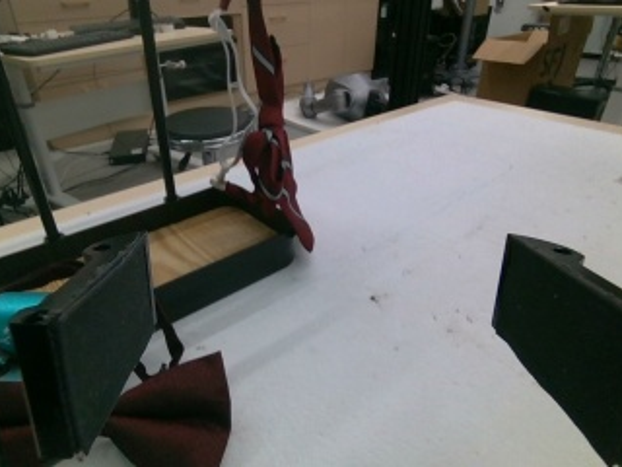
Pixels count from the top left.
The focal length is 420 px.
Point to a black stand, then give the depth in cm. x=203, y=246, 31.3 cm
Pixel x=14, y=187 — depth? 175.0 cm
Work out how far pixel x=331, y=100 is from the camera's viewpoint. 255.5 cm
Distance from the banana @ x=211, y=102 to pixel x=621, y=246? The camera can't see the banana from here.
